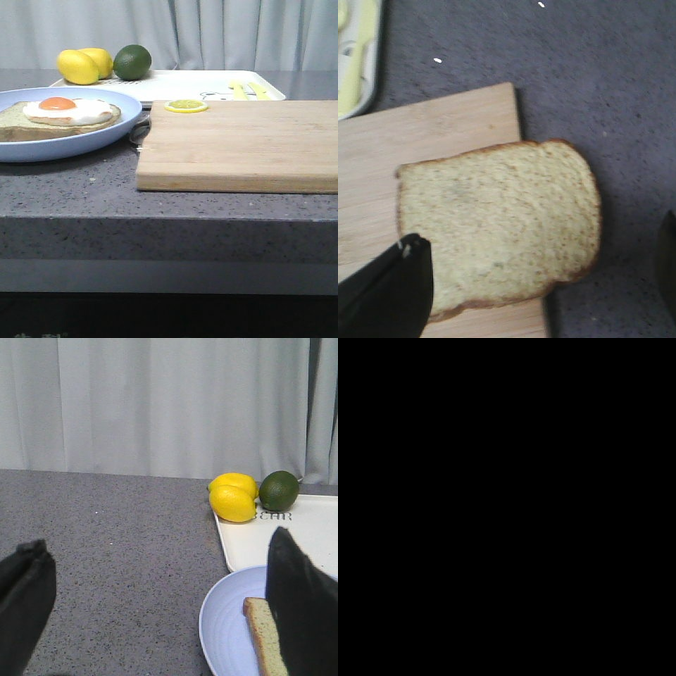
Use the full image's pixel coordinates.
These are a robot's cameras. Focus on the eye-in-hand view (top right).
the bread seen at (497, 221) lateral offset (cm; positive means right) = -3.1
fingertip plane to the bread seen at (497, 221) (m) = 0.123
